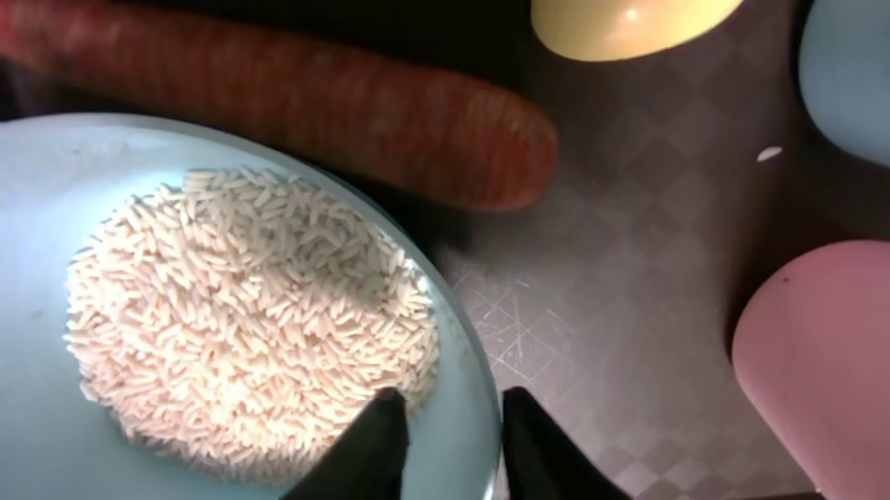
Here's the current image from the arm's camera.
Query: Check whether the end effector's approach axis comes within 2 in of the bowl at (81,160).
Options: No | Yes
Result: No
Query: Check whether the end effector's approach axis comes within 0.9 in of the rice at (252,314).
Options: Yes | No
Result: No
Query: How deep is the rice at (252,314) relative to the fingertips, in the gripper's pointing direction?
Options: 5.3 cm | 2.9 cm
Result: 2.9 cm
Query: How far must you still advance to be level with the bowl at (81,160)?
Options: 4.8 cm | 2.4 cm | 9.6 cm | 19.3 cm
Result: 2.4 cm
